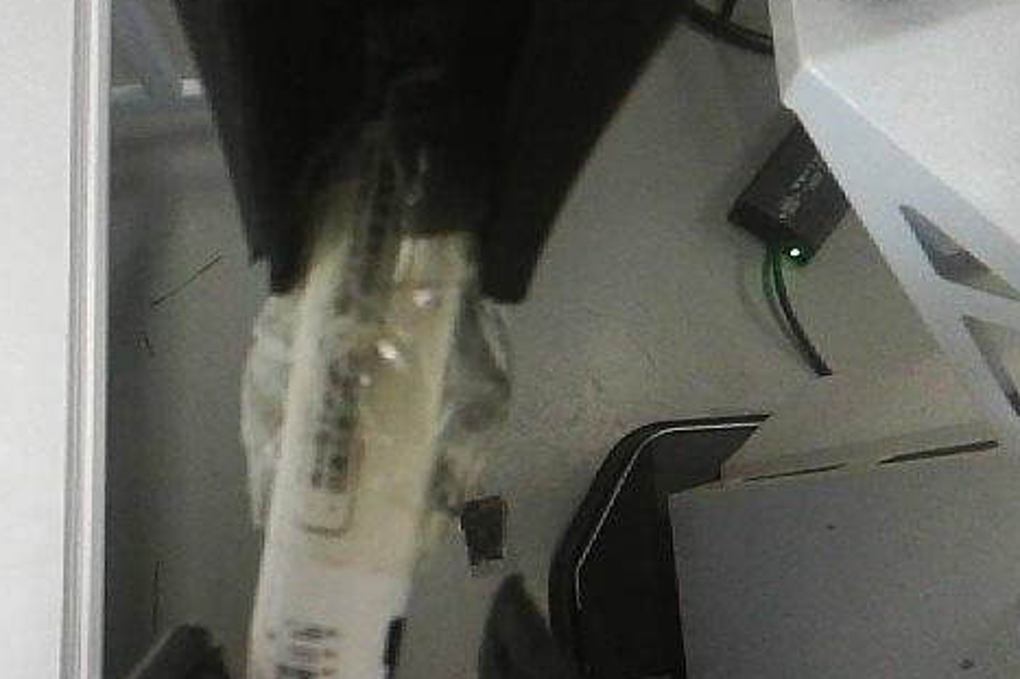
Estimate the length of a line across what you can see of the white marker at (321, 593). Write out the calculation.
Actual size ≈ 1.5 cm
Edge pixels: (258, 582), (404, 608)
Size in pixels = √((404 − 258)² + (608 − 582)²) = 148 px
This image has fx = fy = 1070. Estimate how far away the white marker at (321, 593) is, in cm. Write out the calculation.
Depth = focal length × actual size ÷ size in pixels = 1070 × 1.5 ÷ 148 = 10.8 cm
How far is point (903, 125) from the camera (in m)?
0.364
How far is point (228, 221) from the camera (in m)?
1.185
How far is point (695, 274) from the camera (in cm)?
111.4
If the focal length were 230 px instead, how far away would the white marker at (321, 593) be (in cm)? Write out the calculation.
Depth = focal length × actual size ÷ size in pixels = 230 × 1.5 ÷ 148 = 2.3 cm
